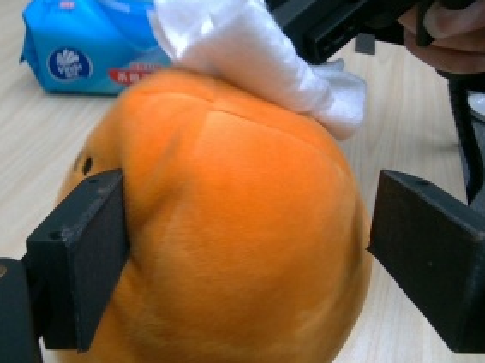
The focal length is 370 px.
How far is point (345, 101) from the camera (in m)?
0.125
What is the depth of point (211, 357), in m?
0.095
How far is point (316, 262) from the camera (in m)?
0.098
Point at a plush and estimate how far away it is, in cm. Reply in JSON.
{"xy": [239, 298], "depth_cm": 9.2}
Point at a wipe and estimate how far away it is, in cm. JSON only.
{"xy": [223, 40], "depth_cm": 10.2}
